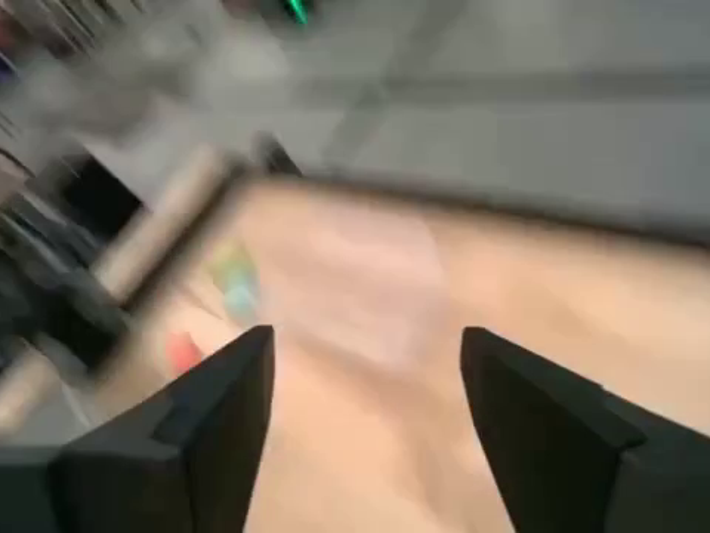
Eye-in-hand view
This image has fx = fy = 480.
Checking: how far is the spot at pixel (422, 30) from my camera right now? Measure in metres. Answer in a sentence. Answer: From the lens, the spot at pixel (422, 30) is about 2.62 m away.
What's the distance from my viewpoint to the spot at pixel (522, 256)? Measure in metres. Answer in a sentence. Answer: The estimated depth of the spot at pixel (522, 256) from the camera is 0.48 m.
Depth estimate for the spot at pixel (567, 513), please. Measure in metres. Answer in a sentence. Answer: The picture puts the spot at pixel (567, 513) at a depth of 0.07 m.
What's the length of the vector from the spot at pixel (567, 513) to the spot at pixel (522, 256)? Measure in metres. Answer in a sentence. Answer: A straight line from the spot at pixel (567, 513) to the spot at pixel (522, 256) would be 0.43 m long.
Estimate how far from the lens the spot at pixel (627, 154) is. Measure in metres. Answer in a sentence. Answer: Along the camera's viewing axis, the spot at pixel (627, 154) is 1.57 m out.
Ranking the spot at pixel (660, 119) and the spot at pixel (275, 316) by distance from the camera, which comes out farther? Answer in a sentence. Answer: Measured from the camera, the farther of the spot at pixel (660, 119) and the spot at pixel (275, 316) is the spot at pixel (660, 119).
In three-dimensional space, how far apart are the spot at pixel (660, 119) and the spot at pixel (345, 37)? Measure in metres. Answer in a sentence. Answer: The straight-line distance between the spot at pixel (660, 119) and the spot at pixel (345, 37) is 1.95 m.
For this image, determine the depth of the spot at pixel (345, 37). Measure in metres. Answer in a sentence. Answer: From the lens, the spot at pixel (345, 37) is about 2.94 m away.
